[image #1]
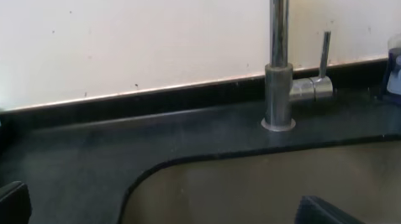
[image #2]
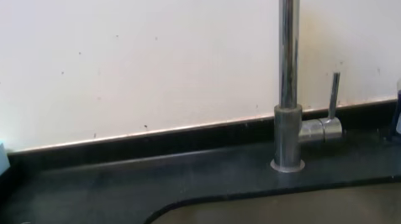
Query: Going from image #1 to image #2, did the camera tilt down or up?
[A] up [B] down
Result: A
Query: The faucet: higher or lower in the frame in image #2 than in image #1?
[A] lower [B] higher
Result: A
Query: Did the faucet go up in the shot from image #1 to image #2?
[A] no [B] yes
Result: A
